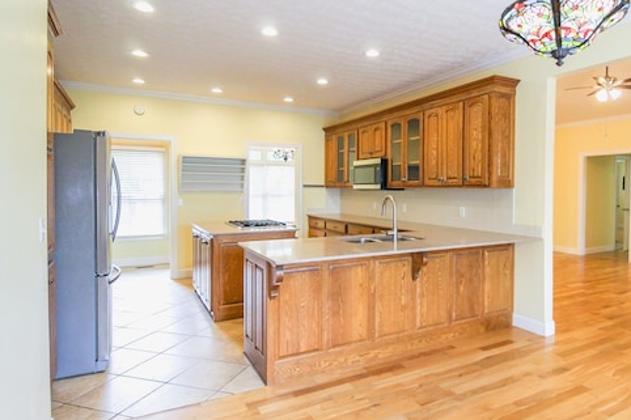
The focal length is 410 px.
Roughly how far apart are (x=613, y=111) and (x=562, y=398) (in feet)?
20.2

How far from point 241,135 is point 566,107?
529 cm

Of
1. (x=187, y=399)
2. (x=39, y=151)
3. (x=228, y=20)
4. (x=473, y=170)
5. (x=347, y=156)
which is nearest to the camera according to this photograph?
(x=39, y=151)

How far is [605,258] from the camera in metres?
7.21

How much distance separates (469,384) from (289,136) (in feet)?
16.0

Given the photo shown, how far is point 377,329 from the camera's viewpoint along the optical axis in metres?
3.14

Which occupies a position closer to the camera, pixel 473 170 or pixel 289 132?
pixel 473 170

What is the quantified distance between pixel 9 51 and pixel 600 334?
4461 millimetres

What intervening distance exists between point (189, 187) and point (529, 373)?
4872mm

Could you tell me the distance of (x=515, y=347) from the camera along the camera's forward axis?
327 centimetres

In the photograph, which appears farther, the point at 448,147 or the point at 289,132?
the point at 289,132

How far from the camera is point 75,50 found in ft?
13.6

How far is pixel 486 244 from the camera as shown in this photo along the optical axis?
11.3ft

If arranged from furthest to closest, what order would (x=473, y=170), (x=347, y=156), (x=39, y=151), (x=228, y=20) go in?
(x=347, y=156) → (x=473, y=170) → (x=228, y=20) → (x=39, y=151)

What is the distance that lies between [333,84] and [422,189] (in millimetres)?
1756

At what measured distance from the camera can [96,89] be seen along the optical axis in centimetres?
554

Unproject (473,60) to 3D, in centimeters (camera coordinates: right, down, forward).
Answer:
(163, -154, 405)

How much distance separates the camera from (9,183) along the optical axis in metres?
1.58

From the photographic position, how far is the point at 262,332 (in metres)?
2.92

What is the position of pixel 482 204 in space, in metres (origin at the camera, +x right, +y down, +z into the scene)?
(1.80, -0.06, 4.24)

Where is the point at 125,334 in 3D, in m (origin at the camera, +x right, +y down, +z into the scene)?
(-1.70, 1.12, 3.90)

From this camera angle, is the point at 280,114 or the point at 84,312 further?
the point at 280,114

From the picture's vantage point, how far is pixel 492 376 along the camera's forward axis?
2.78 meters
